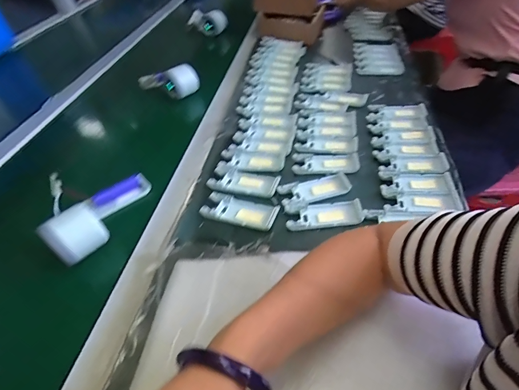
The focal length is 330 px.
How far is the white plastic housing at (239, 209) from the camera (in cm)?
46.8
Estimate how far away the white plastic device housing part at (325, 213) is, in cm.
45.9
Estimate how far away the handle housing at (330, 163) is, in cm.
53.5
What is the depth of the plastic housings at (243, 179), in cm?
50.9
